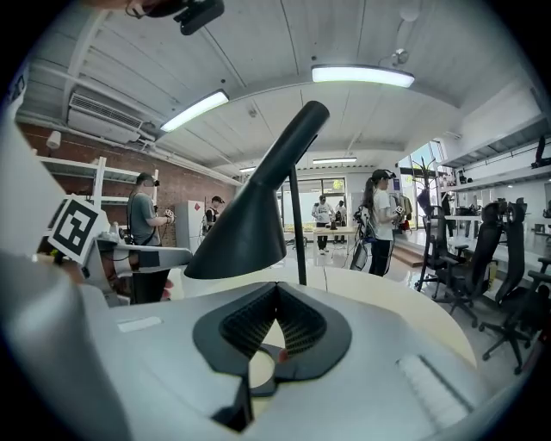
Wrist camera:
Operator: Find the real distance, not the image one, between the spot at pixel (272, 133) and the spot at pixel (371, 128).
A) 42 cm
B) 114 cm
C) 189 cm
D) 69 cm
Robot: C
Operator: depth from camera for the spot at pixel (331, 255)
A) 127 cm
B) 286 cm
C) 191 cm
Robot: B
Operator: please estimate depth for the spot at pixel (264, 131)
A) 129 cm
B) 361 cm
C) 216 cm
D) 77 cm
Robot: C
